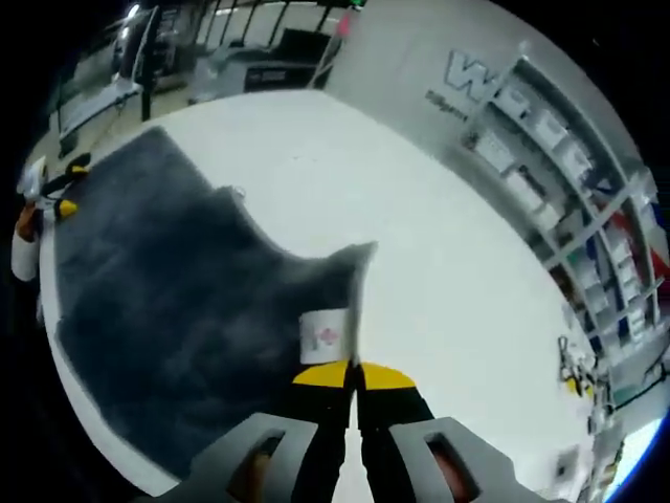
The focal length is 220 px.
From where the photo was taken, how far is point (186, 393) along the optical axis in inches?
5.72

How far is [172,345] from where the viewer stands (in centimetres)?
16.4

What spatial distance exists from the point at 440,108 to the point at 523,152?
3.439ft

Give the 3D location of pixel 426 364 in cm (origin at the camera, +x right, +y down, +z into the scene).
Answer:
(10.7, 14.4, 27.1)

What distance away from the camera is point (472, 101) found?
5.331ft

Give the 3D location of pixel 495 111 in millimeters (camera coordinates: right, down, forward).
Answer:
(1521, -1552, 1543)

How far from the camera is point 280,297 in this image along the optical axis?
0.814 ft

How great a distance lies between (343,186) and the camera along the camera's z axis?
1.385 feet

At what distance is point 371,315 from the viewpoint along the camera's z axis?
0.933ft

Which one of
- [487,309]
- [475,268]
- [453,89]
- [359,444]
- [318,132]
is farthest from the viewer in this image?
[453,89]

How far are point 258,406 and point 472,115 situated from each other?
207.3 cm

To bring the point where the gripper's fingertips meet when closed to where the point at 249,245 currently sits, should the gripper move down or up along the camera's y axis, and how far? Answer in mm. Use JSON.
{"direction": "up", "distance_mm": 75}

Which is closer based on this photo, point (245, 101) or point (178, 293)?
point (178, 293)

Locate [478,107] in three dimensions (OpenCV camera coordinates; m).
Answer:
(1.038, -1.230, 1.239)

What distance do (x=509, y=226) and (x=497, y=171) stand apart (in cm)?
141.7

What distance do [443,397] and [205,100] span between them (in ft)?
8.877

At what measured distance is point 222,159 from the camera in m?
0.345

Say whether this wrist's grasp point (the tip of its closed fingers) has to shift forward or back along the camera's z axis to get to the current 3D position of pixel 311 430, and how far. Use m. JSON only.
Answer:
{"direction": "back", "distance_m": 0.078}

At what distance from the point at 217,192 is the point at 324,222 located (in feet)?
0.600

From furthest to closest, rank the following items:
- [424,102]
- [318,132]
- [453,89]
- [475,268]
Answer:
[424,102], [453,89], [318,132], [475,268]

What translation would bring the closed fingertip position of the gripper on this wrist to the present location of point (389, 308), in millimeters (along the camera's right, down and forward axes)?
(45, 12, 174)

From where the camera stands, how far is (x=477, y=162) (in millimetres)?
1598

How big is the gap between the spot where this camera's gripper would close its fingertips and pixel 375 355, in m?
0.143

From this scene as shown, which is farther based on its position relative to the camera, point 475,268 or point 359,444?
point 475,268

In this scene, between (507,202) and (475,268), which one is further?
(507,202)

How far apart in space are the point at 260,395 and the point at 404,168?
0.630m

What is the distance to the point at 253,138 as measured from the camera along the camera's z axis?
0.418 meters
